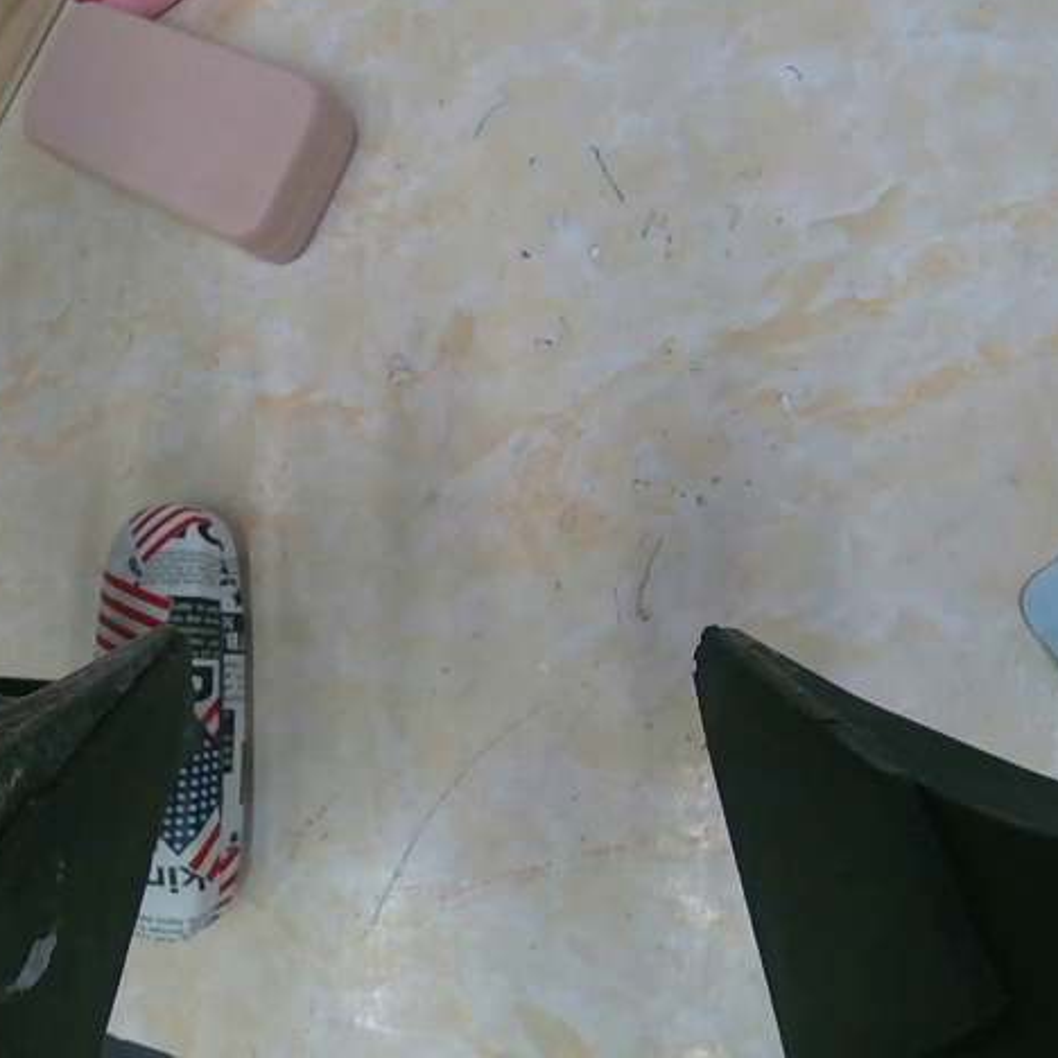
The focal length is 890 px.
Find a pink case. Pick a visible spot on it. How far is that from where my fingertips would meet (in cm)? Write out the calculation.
Where the fingertips would meet: at (450, 643), depth ≈ 14.9 cm
Pink case: at (229, 141), depth ≈ 34.3 cm
Forward = object depth - fingertip depth = 34.3 - 14.9 = 19.4 cm
Right of the fingertips ≈ -9.1 cm
Down from the fingertips ≈ -16.9 cm
Distance = sqrt(forward^2 + right^2 + down^2) = sqrt(19.4^2 + (-9.1)^2 + (-16.9)^2) = 27.3 cm
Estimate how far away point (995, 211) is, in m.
0.254
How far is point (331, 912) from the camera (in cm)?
31.9
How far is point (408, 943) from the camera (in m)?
0.305
